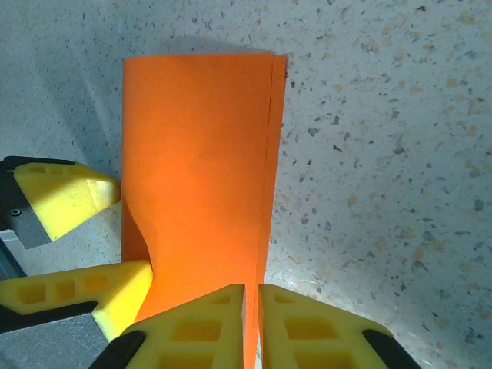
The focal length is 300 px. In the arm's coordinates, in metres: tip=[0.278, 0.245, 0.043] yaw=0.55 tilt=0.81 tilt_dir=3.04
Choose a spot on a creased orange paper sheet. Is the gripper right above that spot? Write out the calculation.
Creased orange paper sheet: pixel (202, 114)
Going straight down, the gripper lands at: (307, 273)
Error right in the picture ≈ -0.044 m
Error up in the picture ≈ 0.068 m
Picture right, in the arm's axes = (cos(yaw), sin(yaw)) = (cos(0.55), sin(0.55)) = (0.853, 0.523)
Picture up, in the arm's axes = (-sin(yaw), cos(yaw)) = (-0.523, 0.853)
Move = error right × picture right + error up × picture up = -0.044 × (0.853, 0.523) + 0.068 × (-0.523, 0.853) = (-0.073, 0.035) m
Target = tip + move = (0.278, 0.245) + (-0.073, 0.035) = (0.205, 0.280) m
Length of the move = √((-0.073)² + 0.035²) = 0.081 m
Lined up (within 0.02 m)? 0.081 ≥ 0.02, so no
